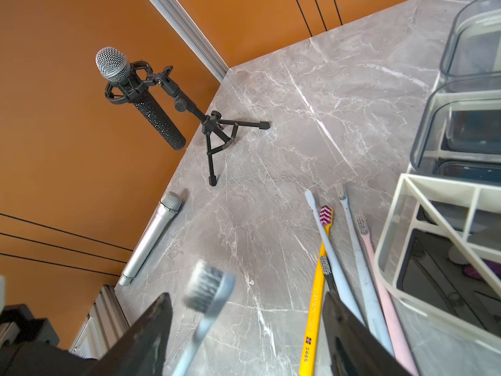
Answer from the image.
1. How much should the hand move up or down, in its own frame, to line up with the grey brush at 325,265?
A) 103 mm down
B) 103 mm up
A
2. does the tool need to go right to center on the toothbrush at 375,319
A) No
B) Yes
B
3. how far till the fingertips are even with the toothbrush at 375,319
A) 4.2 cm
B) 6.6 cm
B
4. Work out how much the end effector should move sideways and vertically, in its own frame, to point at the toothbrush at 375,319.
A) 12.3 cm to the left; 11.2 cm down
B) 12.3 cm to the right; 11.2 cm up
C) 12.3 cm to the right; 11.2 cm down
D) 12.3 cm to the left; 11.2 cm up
C
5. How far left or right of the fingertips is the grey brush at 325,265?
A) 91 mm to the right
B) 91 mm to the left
A
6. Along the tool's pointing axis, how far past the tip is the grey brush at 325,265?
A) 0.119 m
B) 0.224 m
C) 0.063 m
A
